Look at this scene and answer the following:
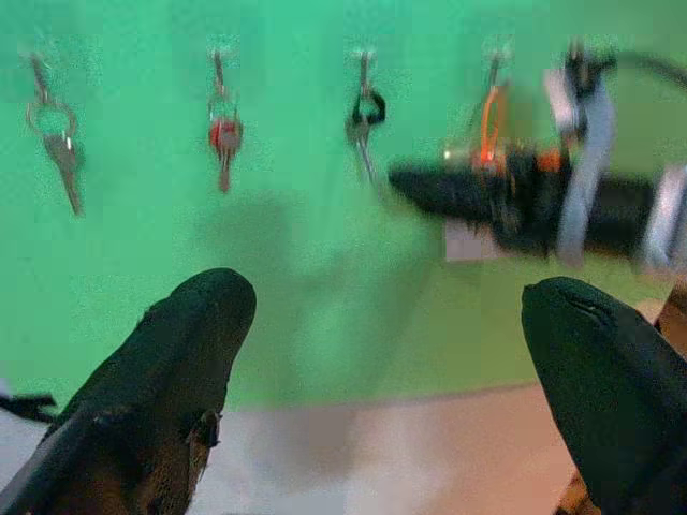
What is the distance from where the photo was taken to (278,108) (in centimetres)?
27.3

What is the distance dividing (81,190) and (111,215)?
23 millimetres

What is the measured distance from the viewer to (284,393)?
1.336 ft

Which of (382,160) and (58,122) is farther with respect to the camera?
(382,160)

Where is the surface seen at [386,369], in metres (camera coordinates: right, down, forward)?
(0.039, 0.106, 0.414)

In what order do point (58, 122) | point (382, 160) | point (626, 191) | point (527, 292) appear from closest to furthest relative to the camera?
point (527, 292) < point (626, 191) < point (58, 122) < point (382, 160)

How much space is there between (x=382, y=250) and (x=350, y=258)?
26 mm

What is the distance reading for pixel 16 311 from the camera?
0.31 meters

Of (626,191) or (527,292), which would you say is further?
(626,191)

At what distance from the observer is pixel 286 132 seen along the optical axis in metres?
0.28

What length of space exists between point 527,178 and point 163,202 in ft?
0.74

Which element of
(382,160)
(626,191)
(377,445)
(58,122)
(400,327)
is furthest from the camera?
(377,445)

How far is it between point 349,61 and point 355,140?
4.9 centimetres

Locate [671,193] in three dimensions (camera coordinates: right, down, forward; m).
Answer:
(0.153, -0.030, 0.202)

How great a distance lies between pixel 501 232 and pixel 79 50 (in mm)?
259

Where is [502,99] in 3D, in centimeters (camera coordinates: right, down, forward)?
(10.8, -10.9, 29.7)

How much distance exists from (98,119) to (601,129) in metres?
0.28

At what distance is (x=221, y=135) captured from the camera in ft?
0.86

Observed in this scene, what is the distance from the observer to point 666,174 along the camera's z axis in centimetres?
20.4

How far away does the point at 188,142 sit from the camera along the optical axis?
27.2 cm

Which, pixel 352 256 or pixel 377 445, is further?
pixel 377 445

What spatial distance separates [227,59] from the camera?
0.830ft

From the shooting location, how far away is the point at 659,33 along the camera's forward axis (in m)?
0.29
